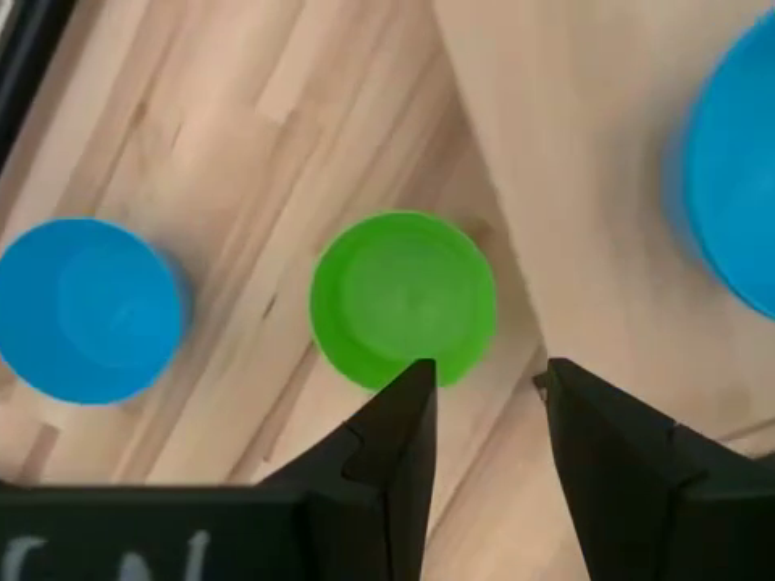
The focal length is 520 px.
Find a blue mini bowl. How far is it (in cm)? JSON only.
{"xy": [84, 307], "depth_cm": 33.7}
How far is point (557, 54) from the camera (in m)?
0.214
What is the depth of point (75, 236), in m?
0.320
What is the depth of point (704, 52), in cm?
21.6
